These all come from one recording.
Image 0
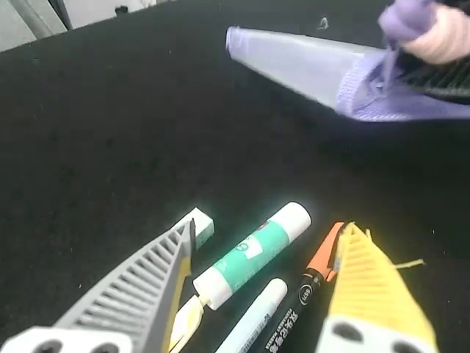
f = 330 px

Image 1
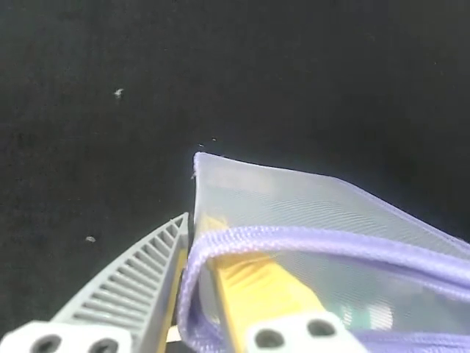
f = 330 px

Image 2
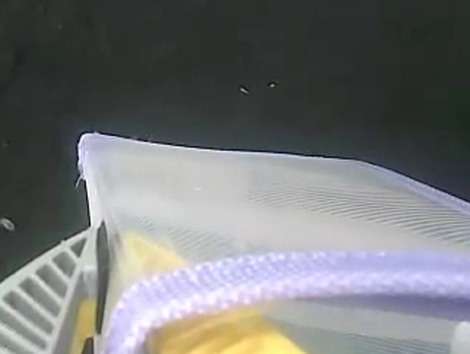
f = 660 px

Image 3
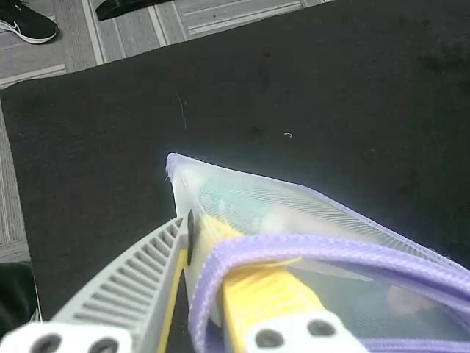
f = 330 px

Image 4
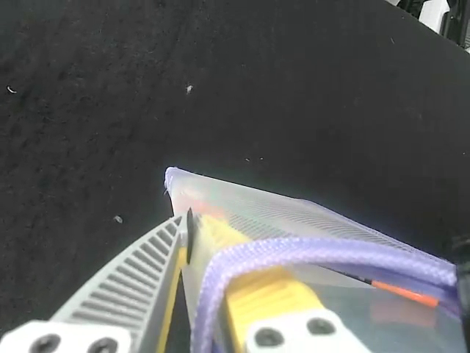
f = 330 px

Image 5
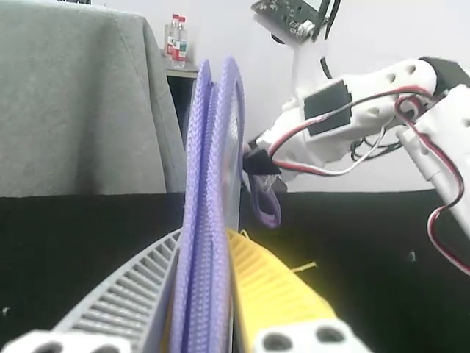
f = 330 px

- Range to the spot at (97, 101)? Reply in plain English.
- 56.7 cm.
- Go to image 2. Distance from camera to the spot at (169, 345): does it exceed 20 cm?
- no
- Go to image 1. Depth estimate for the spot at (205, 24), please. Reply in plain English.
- Somewhere near 29.2 cm.
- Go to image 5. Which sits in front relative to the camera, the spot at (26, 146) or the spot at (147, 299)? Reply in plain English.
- The spot at (147, 299), I think.
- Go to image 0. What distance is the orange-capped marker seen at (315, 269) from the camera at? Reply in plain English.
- About 19.7 cm.
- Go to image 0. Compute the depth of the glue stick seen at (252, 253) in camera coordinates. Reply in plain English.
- I'd say 19.8 cm.
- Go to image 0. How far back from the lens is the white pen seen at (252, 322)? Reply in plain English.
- The depth is 17.9 cm.
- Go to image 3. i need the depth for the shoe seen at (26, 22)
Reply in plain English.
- The shoe seen at (26, 22) sits about 112.6 cm away.
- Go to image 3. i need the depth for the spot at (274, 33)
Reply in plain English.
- Estimated at 37.2 cm.
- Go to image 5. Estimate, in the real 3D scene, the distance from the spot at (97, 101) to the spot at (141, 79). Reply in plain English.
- About 8.5 cm apart.
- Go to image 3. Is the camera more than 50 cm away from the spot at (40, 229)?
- no
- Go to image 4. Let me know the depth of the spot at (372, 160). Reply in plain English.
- 29.8 cm or so.
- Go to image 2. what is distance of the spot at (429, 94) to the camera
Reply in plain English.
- Approximately 31.1 cm.
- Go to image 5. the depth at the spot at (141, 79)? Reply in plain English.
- It's 58.2 cm away.
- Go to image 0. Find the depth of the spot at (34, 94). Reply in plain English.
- Its depth is about 32.8 cm.
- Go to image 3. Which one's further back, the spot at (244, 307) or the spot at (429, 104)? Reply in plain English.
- Farther: the spot at (429, 104)
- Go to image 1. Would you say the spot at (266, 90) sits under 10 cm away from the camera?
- no
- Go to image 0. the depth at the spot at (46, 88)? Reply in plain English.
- Roughly 33.4 cm.
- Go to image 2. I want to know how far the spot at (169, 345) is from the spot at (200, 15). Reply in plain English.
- About 21.4 cm apart.
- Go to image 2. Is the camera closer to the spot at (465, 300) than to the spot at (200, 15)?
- yes
